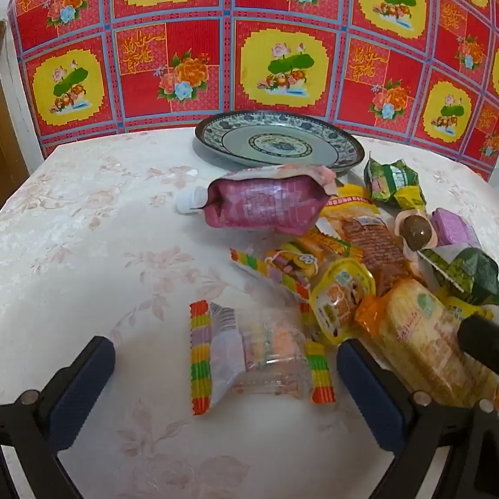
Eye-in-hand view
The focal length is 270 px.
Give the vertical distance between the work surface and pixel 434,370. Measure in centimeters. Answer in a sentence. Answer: Relative to the work surface, the height of pixel 434,370 is 2.0cm.
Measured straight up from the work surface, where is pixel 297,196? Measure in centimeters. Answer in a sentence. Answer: Relative to the work surface, the height of pixel 297,196 is 4.7cm.
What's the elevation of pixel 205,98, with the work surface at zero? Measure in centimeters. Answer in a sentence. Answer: Pixel 205,98 is 3.0cm above the work surface.
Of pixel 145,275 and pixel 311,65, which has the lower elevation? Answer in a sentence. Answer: Of pixel 145,275 and pixel 311,65, pixel 145,275 is lower.
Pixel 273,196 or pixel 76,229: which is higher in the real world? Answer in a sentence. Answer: The one that's higher is pixel 273,196.
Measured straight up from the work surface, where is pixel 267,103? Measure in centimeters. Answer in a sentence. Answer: Relative to the work surface, the height of pixel 267,103 is 2.4cm.
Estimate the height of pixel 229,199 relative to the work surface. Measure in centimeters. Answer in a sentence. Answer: Measured up from the work surface, pixel 229,199 is at 3.8cm.
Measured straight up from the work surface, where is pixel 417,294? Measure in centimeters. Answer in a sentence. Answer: Pixel 417,294 is 2.2cm above the work surface.
